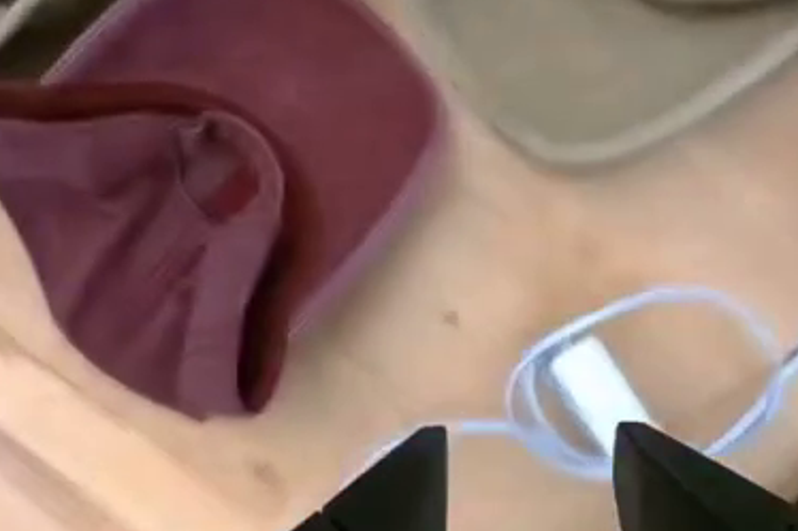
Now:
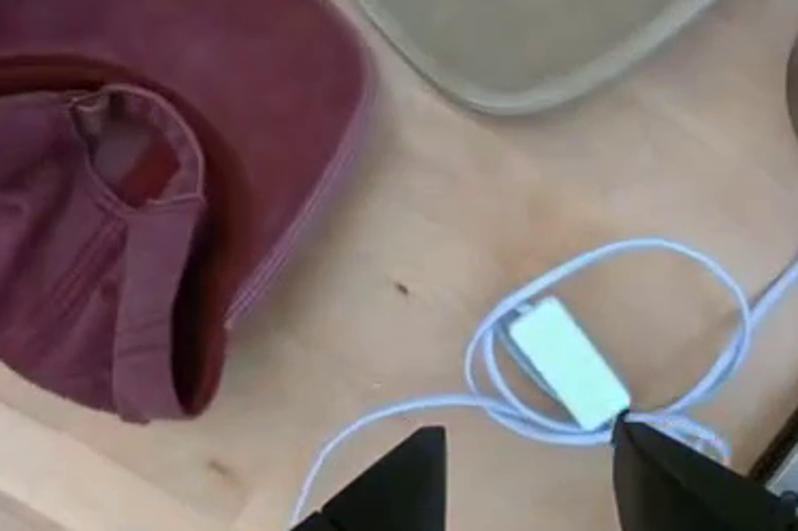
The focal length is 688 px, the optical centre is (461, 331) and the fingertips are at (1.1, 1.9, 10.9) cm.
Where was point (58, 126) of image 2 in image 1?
[158, 145]
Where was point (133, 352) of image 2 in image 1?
[200, 354]
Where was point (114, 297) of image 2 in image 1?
[188, 302]
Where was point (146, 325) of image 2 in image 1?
[215, 329]
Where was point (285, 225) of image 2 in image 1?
[350, 249]
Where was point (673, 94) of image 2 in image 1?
[723, 158]
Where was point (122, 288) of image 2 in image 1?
[197, 294]
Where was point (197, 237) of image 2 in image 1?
[270, 254]
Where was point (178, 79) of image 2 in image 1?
[269, 112]
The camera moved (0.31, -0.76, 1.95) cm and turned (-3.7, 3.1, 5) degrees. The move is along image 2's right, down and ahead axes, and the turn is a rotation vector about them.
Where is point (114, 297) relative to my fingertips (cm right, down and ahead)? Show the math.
In image 1: (188, 302)
Lens distortion: small, but the point shifts too little to triangulate reliably
Depth ≈ 30.8 cm
Right of the camera ≈ -15.7 cm
Down from the camera ≈ -1.5 cm
Offset = (right, down, depth) - fingertips = (-15.7, -1.5, 30.8) - (1.1, 1.9, 10.9) = (-16.8, -3.4, 19.9) cm
Between the fingers? no
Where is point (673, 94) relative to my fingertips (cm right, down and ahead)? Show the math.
In image 1: (723, 158)
Lens distortion: small
With the camera's turn undone = (723, 158) rotated by (3.7, -3.1, -5) degrees = (668, 93)
Shift in x = 668 - 673 = -5 px, too small to triangulate
Depth ≈ 30.5 cm
Right of the camera = (x - centre x) × depth / focal length = (673 - 461) × 30.5 / 688 = 9.4 cm
Down from the camera = (y - centre y) × depth / focal length = (94 - 331) × 30.5 / 688 = -10.5 cm
Offset = (right, down, depth) - fingertips = (9.4, -10.5, 30.5) - (1.1, 1.9, 10.9) = (8.3, -12.4, 19.6) cm
Between the fingers? no
